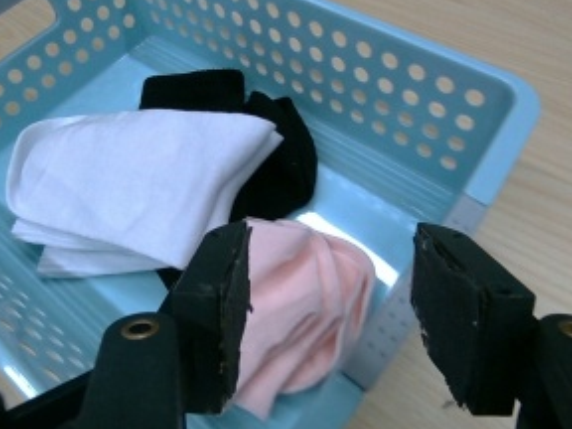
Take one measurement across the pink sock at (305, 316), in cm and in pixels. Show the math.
True size ≈ 7.6 cm
Opposite edges: (299, 391), (313, 231)
Apparent size = √((313 - 299)² + (391 - 231)²) = 161 px
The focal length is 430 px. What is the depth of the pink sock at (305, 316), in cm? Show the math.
Depth = focal length × true size / apparent size = 430 × 7.6 / 161 = 20.3 cm
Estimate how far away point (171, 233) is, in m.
0.212
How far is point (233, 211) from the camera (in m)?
0.229
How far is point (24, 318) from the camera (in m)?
0.186
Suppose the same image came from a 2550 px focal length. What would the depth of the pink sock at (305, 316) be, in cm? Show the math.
Depth = focal length × true size / apparent size = 2550 × 7.6 / 161 = 120.4 cm
